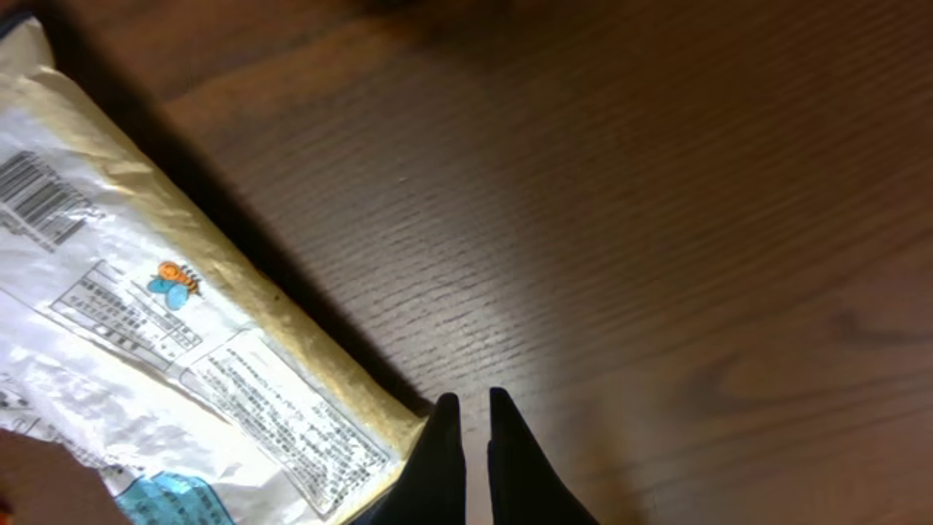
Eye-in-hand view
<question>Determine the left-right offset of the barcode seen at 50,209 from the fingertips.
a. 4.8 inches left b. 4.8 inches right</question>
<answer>a</answer>
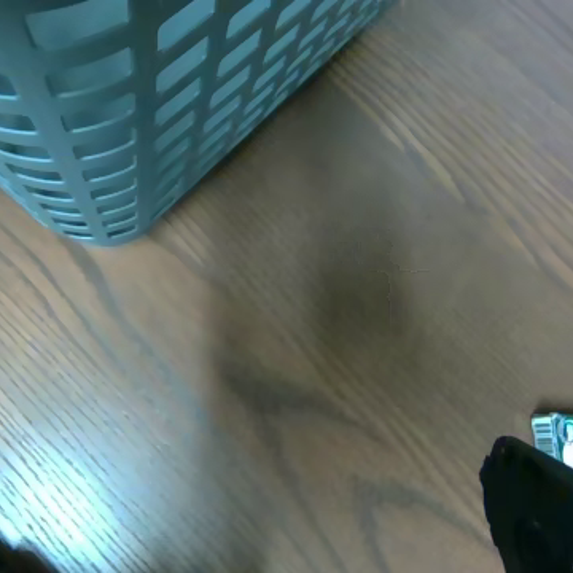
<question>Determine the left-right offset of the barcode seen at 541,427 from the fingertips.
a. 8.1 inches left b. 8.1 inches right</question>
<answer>b</answer>
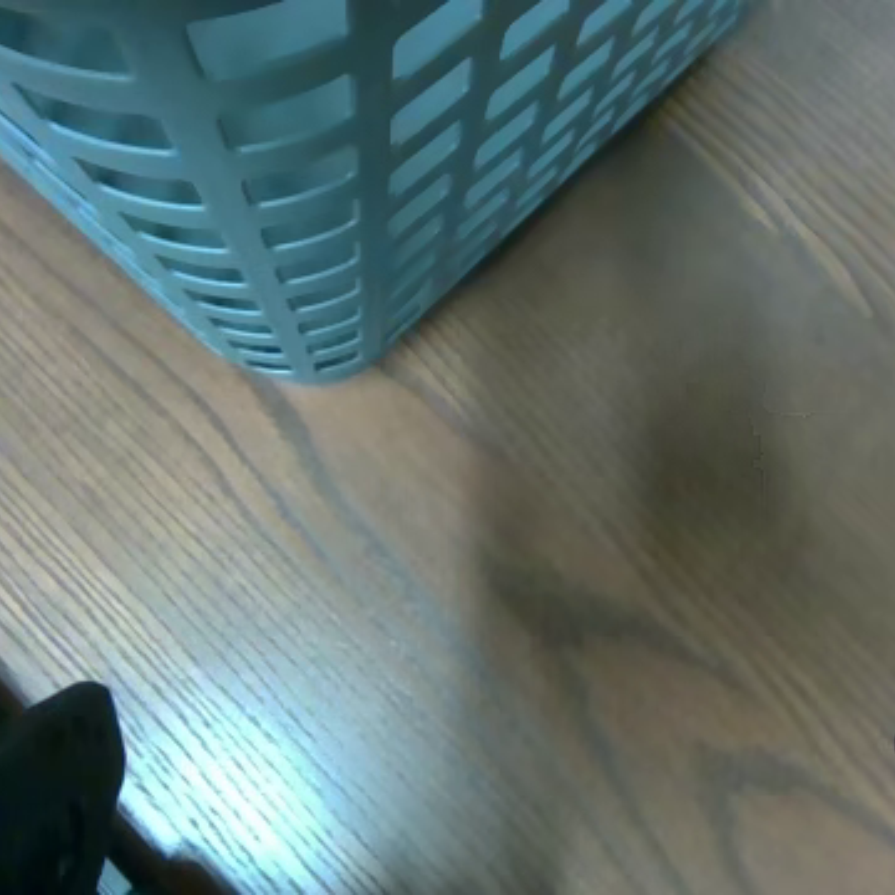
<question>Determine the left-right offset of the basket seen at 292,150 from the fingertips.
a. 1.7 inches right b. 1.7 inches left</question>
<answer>b</answer>
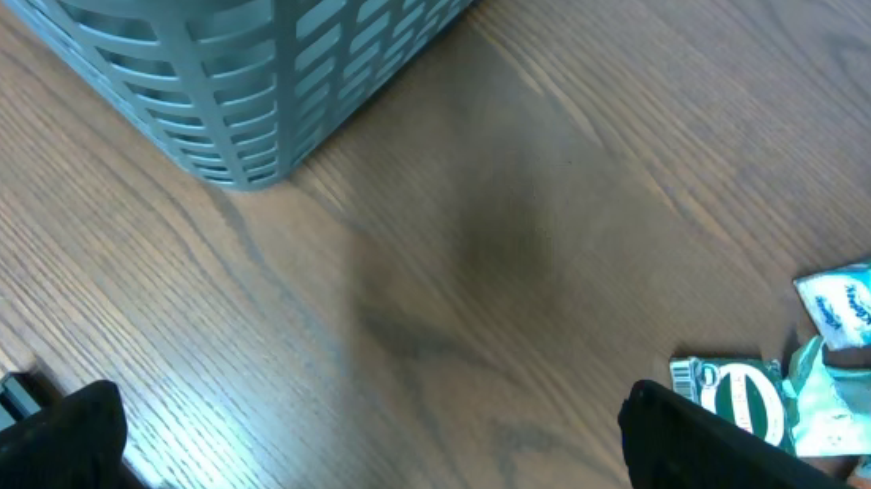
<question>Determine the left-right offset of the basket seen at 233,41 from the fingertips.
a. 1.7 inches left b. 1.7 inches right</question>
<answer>a</answer>
